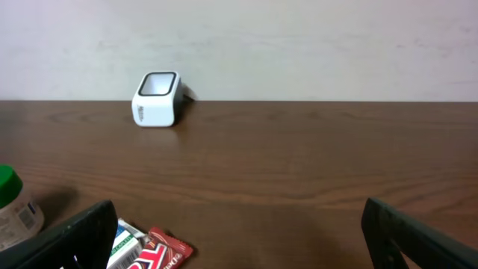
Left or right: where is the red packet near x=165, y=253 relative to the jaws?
left
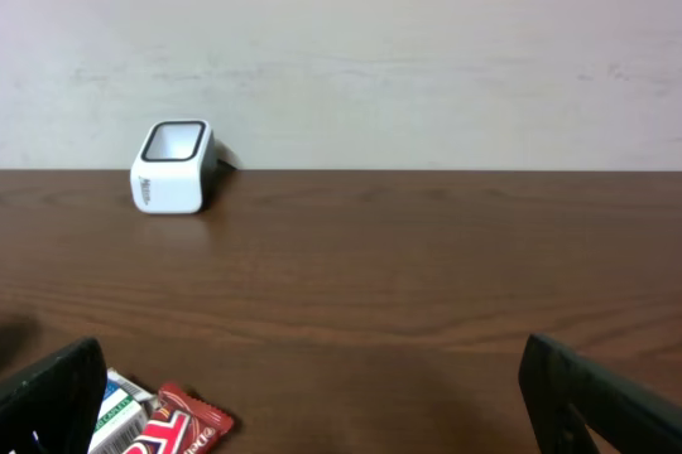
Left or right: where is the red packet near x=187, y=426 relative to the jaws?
left
